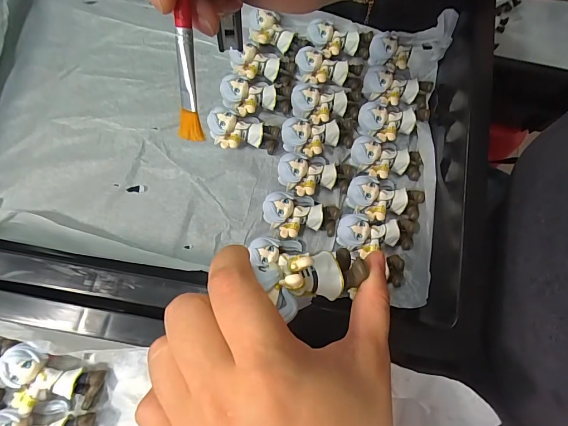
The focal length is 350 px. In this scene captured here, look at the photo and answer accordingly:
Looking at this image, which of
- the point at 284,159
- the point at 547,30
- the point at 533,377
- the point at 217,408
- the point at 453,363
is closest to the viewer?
the point at 217,408

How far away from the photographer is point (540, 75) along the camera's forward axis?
1.604ft

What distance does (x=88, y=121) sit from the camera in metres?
0.33

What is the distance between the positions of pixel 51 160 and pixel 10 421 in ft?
0.66

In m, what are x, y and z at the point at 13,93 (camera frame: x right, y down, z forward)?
(-0.245, -0.109, 0.344)

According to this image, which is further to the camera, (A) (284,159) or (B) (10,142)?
(B) (10,142)

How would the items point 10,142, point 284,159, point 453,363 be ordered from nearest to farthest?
point 453,363, point 284,159, point 10,142

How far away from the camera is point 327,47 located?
1.094ft

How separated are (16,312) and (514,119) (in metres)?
0.73

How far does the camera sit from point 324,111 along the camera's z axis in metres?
0.31

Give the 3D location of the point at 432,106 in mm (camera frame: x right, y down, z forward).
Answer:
(144, -102, 323)

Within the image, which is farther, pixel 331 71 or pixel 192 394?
pixel 331 71

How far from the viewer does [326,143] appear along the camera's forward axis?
0.32 meters

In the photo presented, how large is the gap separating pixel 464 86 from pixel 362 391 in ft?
0.95

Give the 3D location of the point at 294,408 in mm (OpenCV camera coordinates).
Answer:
(4, 65, 116)

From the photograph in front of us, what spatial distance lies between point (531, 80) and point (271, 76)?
43.5 centimetres

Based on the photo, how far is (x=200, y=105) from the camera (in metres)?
0.33

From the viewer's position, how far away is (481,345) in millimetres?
243

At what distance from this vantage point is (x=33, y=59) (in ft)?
1.15

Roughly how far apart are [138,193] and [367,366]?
256mm

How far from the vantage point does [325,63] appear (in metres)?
0.32

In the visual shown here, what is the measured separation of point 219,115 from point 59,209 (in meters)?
0.16

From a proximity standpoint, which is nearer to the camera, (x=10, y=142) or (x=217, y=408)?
(x=217, y=408)
